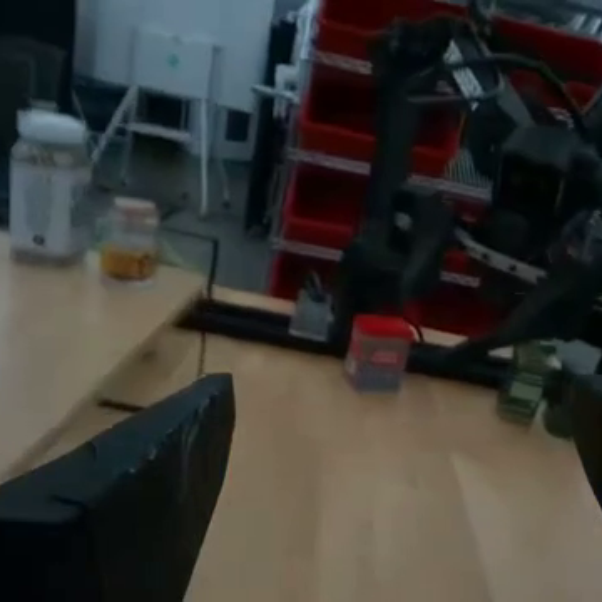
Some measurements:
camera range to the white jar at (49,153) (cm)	38
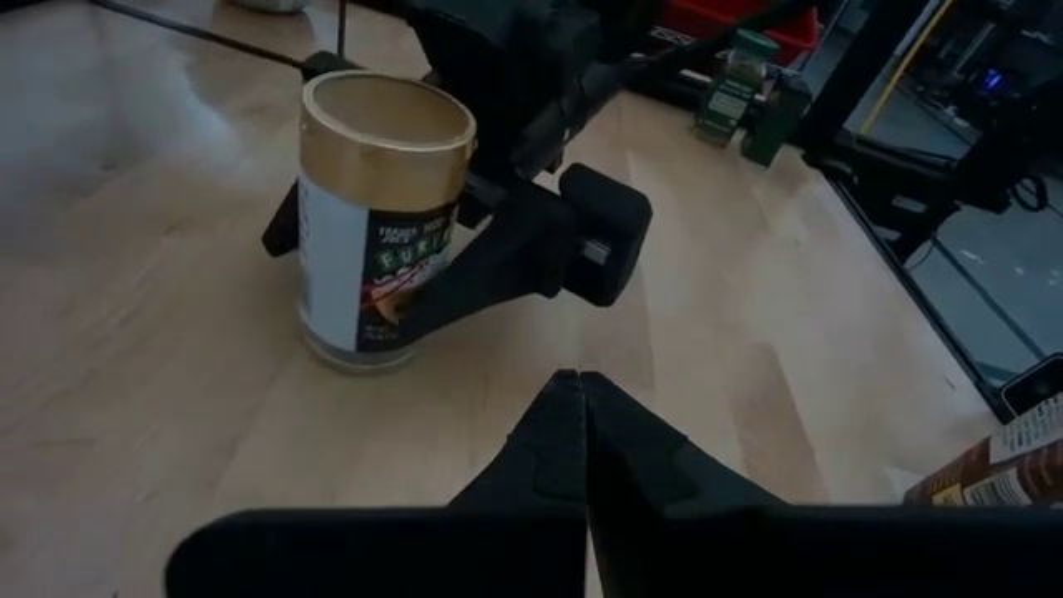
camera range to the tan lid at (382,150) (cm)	17
